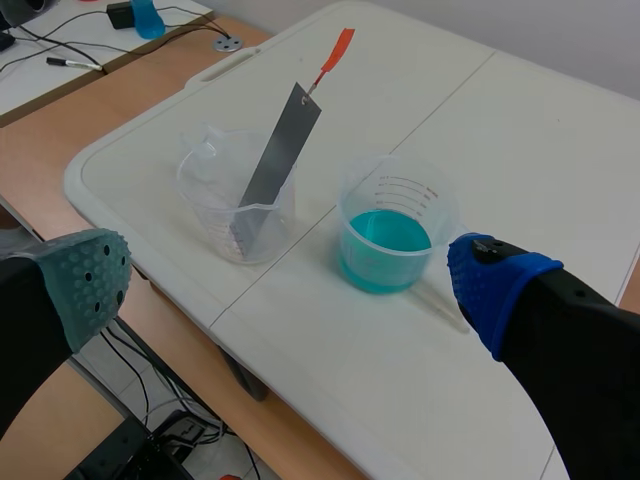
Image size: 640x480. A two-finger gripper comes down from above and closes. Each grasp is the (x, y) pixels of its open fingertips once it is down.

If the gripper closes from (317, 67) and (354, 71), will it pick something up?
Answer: Yes

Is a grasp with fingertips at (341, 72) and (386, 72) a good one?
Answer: No

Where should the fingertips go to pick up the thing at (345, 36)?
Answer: [[323, 60], [355, 66]]

